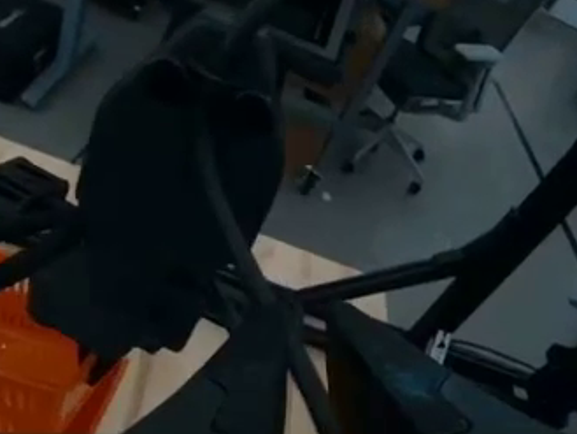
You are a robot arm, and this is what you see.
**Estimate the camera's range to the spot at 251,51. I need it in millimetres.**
~171 mm.

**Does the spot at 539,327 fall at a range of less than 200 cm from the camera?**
No.

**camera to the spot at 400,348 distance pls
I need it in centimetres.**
~8.4 cm.

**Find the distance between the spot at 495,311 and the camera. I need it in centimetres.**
~256.6 cm.

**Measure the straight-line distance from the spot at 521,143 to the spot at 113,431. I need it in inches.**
~166.4 in.

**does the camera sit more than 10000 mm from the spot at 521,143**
No.

